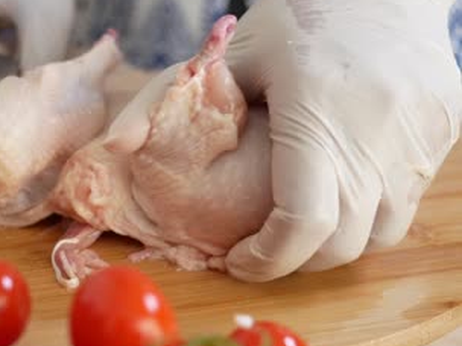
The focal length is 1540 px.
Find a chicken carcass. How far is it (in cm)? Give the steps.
Location: (172, 170)
Edges: (63, 283), (242, 94)
Size in the image = √((242 − 63)² + (283 − 94)²) = 260 px
True size ≈ 13.1 cm
Distance from the camera = focal length × true size / size in the image = 1540 × 13.1 / 260 = 77.6 cm
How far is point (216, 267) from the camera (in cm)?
79.0
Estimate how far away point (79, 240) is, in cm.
80.2
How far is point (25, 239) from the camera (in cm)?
81.9
